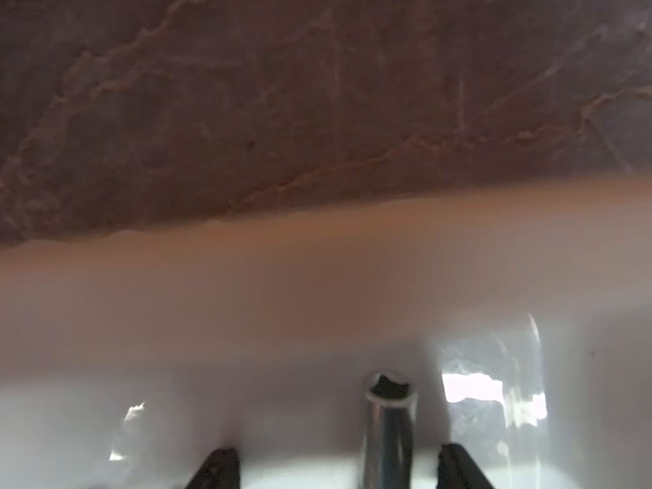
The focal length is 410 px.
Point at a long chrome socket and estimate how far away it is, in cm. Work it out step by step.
Pixel: (385, 479)
Opposite edges: (359, 482), (411, 486)
Apparent size = √((411 − 359)² + (486 − 482)²) = 52 px
Actual size ≈ 1.2 cm
Depth = focal length × actual size / apparent size = 410 × 1.2 / 52 = 9.5 cm
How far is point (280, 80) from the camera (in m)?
0.079
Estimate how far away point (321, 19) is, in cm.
7.7
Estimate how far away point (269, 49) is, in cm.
7.8
